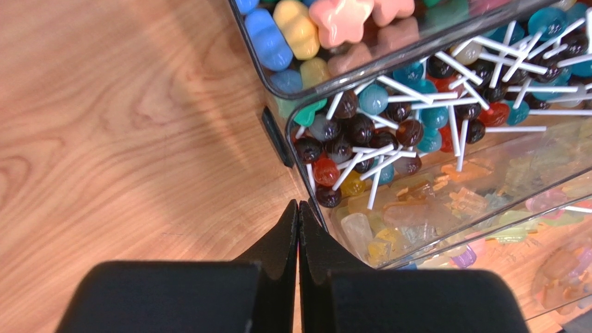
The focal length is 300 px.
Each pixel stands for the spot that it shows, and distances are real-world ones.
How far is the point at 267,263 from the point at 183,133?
0.304 ft

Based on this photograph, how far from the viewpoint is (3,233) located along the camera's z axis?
0.14 metres

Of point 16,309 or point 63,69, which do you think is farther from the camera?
point 16,309

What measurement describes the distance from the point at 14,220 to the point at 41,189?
2.1cm

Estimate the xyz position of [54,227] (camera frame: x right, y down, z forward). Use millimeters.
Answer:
(-123, 29, 148)

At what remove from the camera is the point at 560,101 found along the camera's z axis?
161mm

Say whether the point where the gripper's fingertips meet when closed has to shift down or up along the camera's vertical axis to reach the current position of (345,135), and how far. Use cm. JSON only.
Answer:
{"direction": "up", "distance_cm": 3.6}

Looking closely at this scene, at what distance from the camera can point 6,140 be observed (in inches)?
5.09

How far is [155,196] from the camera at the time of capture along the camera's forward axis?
153mm

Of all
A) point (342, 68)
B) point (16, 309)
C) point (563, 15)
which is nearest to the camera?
point (342, 68)

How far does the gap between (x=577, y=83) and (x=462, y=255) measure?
119 millimetres

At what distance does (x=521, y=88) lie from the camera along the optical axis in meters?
0.15

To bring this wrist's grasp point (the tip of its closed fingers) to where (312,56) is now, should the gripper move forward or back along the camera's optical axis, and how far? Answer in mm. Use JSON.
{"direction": "back", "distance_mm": 27}

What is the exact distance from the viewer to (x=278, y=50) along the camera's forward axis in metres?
0.12

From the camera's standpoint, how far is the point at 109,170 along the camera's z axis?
0.14m

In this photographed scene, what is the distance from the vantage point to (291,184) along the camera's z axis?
0.17 meters

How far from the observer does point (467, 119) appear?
158 mm

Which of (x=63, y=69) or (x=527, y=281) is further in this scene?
(x=527, y=281)

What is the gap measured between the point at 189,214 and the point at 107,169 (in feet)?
0.15

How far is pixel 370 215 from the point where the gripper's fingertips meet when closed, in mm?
38

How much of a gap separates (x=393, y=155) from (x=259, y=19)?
0.294 ft

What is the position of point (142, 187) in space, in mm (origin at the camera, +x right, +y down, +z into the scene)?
(-79, 9, 150)

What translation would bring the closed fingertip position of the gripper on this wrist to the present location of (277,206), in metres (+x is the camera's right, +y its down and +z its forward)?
(-0.012, 0.002, 0.023)

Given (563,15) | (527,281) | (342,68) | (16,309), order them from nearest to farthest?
1. (342,68)
2. (563,15)
3. (16,309)
4. (527,281)

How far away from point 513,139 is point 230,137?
0.16 m

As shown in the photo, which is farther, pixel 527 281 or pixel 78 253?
pixel 527 281

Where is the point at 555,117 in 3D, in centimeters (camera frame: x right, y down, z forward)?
(14.9, -3.0, 17.4)
